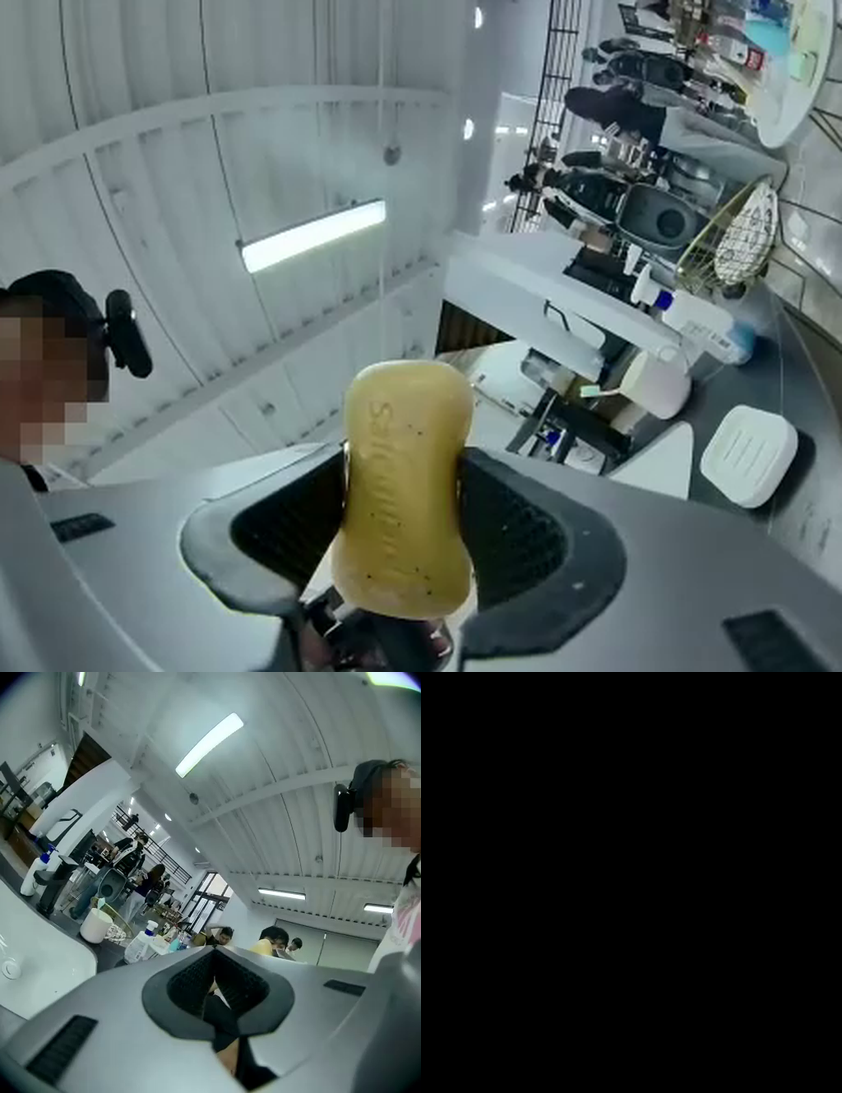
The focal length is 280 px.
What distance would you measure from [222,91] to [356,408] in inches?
74.69

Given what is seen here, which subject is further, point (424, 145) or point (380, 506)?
point (424, 145)

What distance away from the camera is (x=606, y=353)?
2.844 m

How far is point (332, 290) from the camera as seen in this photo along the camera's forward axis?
8.210 feet

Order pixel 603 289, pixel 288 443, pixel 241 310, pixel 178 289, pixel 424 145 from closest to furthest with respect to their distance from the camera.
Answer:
pixel 178 289 < pixel 241 310 < pixel 424 145 < pixel 603 289 < pixel 288 443

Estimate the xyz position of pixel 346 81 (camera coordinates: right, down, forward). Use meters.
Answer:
(-0.495, -1.775, 1.468)

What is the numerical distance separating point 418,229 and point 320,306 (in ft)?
4.671

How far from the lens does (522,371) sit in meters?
4.577

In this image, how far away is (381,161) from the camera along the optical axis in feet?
6.952

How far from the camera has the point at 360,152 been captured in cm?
190.8

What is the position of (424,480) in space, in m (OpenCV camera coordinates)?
(0.002, 0.048, 0.088)

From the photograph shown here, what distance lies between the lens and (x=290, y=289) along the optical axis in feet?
6.956

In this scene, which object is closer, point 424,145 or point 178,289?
point 178,289

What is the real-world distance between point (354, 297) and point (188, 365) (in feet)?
5.381

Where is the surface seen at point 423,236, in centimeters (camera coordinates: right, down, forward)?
(3.0, -116.6, 317.1)

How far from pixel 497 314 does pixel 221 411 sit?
10.544ft

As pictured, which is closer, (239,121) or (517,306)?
(239,121)

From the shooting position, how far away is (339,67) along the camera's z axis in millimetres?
1355

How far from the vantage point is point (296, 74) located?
47.31 inches

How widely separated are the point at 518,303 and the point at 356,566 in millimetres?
3508

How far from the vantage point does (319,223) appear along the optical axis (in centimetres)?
165.9

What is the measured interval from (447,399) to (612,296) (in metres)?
3.204

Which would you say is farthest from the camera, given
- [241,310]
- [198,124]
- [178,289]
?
[241,310]
